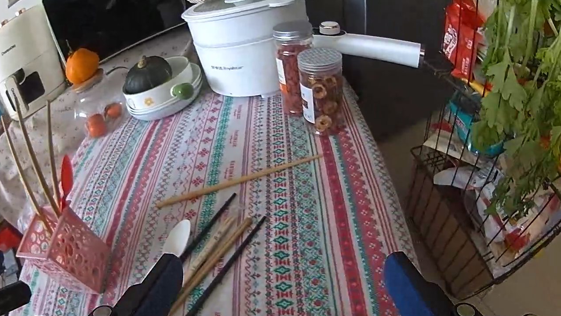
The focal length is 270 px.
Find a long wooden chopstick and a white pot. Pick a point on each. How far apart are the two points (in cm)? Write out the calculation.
Long wooden chopstick: pixel (291, 164), depth ≈ 36.5 cm
White pot: pixel (230, 29), depth ≈ 37.1 cm
Difference in the image plane ≈ 23.5 cm
Depth difference = 37.1 − 36.5 = 0.6 cm
Total distance = √(difference in the image plane² + depth difference²) = √(23.5² + 0.6²) = 23.5 cm
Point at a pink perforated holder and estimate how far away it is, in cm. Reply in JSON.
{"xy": [74, 255], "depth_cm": 23.0}
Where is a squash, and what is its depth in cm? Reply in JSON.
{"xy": [149, 73], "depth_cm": 44.2}
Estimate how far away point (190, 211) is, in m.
0.336
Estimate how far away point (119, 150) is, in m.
0.448
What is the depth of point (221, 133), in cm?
43.5
